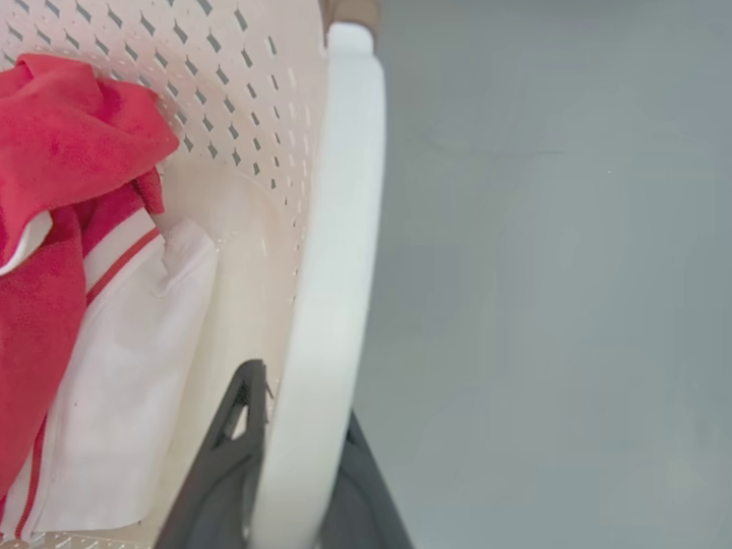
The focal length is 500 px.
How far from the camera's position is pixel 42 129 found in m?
0.13

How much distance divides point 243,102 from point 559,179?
0.542ft

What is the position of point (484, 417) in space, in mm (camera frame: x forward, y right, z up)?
(245, 54, -67)

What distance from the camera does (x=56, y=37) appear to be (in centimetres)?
15.9

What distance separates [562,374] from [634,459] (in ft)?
0.16

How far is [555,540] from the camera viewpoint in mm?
239

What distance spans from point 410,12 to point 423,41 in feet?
0.06

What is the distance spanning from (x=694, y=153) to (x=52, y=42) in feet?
0.95

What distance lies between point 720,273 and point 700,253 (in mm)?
12

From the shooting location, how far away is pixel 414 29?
0.27 m

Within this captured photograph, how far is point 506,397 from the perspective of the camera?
24.8 centimetres

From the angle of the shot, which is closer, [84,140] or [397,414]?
[84,140]

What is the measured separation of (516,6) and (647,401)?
202mm

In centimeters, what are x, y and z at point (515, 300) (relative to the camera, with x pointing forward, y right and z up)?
(25.5, 7.0, -1.3)

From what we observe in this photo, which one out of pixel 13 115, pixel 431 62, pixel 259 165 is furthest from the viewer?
pixel 431 62

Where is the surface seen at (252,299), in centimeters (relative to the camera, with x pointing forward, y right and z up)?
(19.9, -4.6, -1.0)

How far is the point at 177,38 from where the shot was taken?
0.509 ft

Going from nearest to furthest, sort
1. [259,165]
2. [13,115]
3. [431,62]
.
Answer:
[13,115] → [259,165] → [431,62]

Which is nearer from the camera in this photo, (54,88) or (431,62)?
(54,88)

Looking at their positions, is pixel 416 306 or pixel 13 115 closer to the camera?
pixel 13 115

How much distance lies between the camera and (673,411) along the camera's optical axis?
25.1 cm

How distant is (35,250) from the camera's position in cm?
14.0

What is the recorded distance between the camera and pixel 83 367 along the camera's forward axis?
165 millimetres
